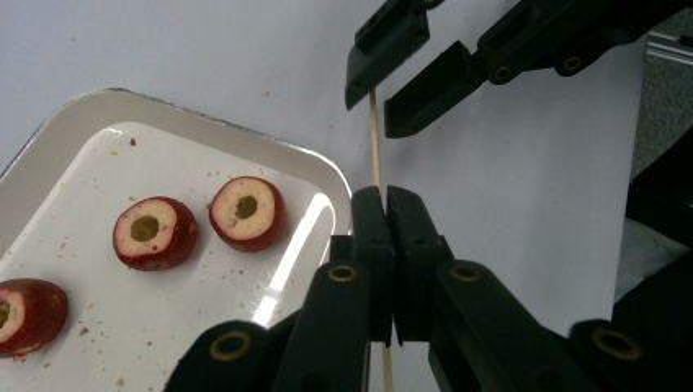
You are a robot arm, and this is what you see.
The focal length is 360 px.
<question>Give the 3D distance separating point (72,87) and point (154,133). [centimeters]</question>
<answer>6.1</answer>
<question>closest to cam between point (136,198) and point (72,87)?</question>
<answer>point (136,198)</answer>
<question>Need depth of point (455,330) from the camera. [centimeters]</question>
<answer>6.2</answer>
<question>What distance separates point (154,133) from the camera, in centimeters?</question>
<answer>17.7</answer>
